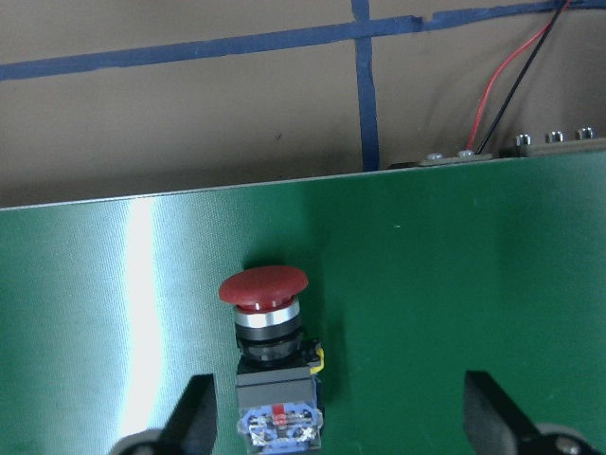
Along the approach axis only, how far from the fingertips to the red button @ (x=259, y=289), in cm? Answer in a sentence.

Along the gripper's pointing direction, the red button @ (x=259, y=289) lies ahead of the fingertips by 2.6cm.

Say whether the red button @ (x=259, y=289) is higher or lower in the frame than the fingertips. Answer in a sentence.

In the frame, the red button @ (x=259, y=289) appears higher than the fingertips.

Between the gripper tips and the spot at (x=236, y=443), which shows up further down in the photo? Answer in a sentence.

The spot at (x=236, y=443) is further down in the photo.

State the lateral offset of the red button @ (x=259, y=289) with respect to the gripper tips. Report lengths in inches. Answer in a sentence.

To line the gripper up with the red button @ (x=259, y=289), it needs to move 1.2in to the left.

